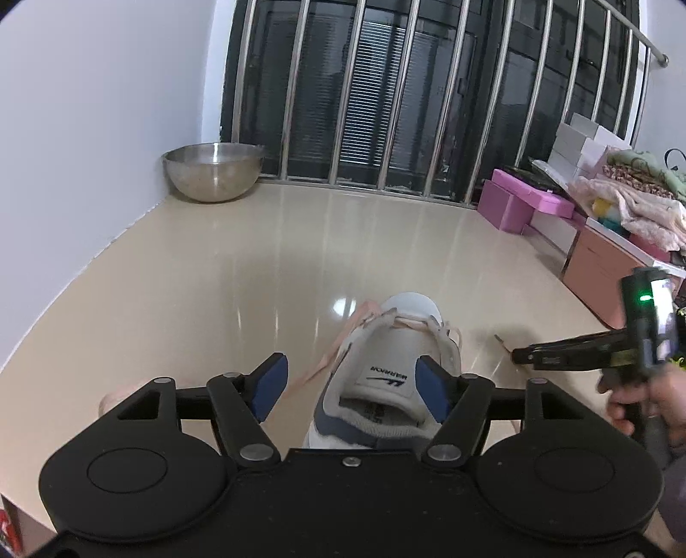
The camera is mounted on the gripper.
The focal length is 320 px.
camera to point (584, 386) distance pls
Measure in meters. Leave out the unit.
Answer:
0.306
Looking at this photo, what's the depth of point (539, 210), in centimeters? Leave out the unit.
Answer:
61.3
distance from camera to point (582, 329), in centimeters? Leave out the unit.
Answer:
41.6
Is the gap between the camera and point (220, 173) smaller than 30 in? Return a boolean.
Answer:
True
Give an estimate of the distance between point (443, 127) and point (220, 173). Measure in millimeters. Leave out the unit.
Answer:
564
